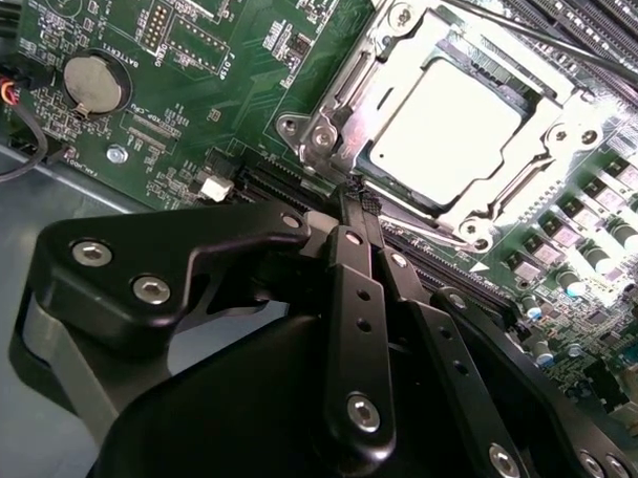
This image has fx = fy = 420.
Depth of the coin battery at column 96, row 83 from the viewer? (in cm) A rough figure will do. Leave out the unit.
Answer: 14
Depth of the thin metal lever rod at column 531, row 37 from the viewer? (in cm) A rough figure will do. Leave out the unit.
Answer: 13
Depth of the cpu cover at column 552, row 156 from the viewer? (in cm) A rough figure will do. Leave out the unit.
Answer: 15
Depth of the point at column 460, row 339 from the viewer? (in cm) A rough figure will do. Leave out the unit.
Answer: 10
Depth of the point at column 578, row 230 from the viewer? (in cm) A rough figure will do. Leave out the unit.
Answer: 17
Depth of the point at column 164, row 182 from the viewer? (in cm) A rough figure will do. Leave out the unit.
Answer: 17
